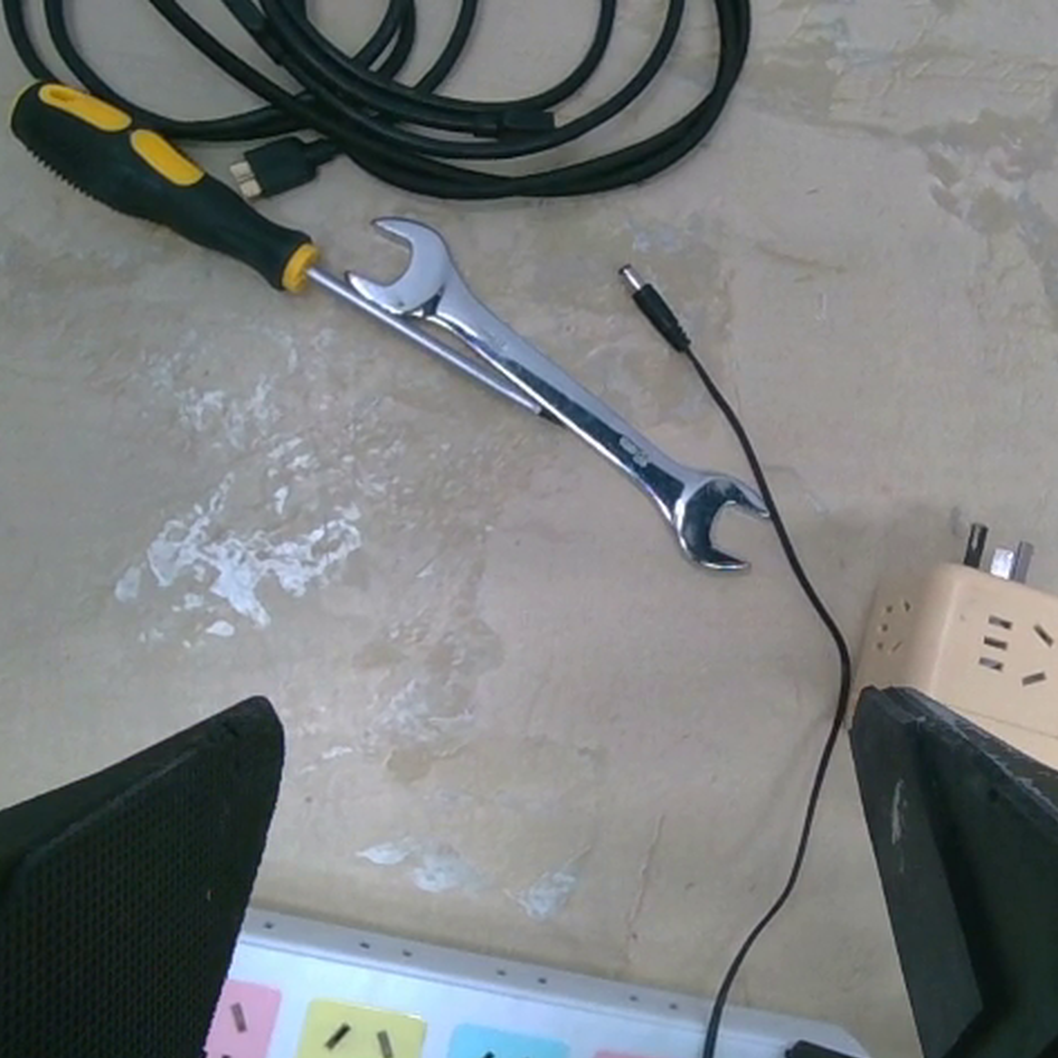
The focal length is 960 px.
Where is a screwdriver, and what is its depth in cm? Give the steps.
Location: (115, 157)
Opposite edges: (16, 100), (541, 415)
Apparent span = √((541 − 16)² + (415 − 100)²) = 612 px
Actual span ≈ 19.0 cm
Depth = focal length × actual span / apparent span = 960 × 19.0 / 612 = 29.8 cm
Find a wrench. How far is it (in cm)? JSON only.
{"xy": [432, 296], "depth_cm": 32.8}
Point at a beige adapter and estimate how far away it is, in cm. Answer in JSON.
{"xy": [971, 638], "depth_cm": 28.5}
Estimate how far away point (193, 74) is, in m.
0.33
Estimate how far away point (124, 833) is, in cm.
9.5
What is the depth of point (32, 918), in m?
0.08
